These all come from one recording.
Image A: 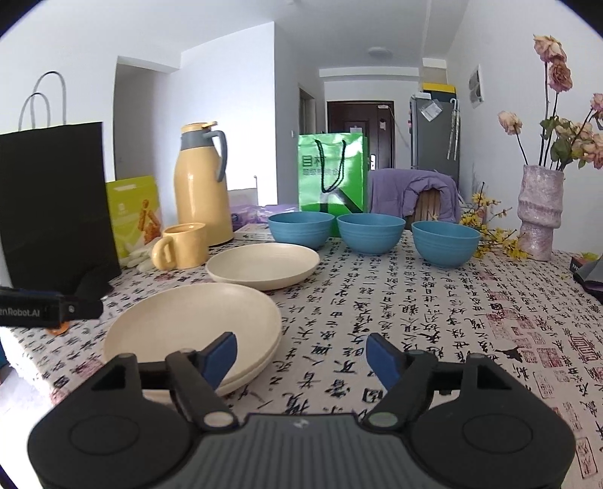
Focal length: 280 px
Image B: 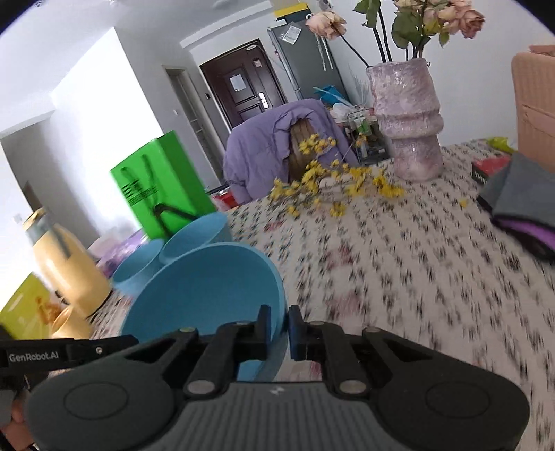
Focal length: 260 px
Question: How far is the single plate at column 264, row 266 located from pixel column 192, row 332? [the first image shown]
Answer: 10.2 inches

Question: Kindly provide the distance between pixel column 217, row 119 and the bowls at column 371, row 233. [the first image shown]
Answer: 122.2 inches

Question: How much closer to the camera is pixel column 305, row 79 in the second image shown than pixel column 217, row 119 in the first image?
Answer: 14.7 inches

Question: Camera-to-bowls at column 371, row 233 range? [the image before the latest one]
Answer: 20.9 inches

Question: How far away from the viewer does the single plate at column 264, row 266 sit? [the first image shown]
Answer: 21.3 inches

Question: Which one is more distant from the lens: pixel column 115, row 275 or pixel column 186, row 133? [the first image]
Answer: pixel column 186, row 133

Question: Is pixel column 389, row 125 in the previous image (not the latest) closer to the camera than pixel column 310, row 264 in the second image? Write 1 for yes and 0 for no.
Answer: 0

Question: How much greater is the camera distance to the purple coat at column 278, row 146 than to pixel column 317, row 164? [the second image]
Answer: 25.5 inches

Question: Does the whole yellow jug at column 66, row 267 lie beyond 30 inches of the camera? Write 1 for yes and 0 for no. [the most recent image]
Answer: 0

